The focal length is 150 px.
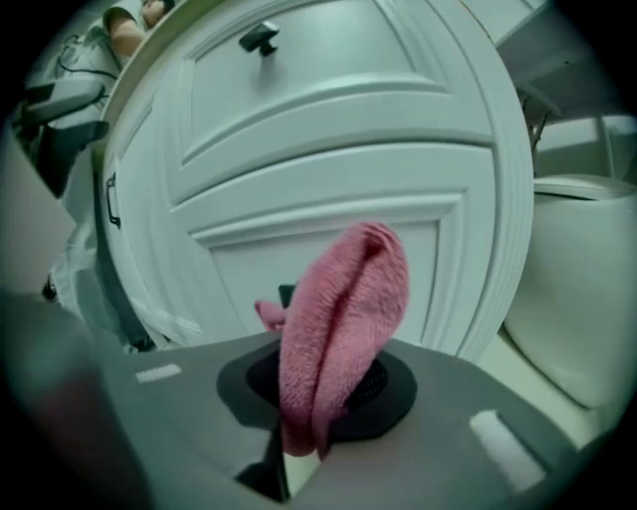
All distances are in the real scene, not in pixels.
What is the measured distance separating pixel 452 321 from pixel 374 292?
0.372 ft

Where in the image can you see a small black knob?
[287,296]

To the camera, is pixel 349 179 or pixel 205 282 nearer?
pixel 349 179

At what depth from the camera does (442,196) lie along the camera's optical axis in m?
0.07

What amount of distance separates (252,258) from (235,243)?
0.81 inches

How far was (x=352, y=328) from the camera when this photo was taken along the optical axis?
0.202ft

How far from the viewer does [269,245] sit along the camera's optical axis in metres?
0.12

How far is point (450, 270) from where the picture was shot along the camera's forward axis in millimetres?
91

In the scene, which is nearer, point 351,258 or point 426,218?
point 351,258

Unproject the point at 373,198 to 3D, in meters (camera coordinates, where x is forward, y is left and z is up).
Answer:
(0.085, -0.033, 0.032)

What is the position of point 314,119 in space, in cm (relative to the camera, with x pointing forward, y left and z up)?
(7.5, 0.3, 8.2)

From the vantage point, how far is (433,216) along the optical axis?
0.271ft

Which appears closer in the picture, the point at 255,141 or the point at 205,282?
the point at 255,141

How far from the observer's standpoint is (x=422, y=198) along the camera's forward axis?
0.255 ft

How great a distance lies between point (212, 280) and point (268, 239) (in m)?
0.09

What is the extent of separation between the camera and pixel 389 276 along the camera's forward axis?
2.35 inches

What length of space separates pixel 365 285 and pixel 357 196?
0.177ft

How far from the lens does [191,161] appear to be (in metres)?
0.10
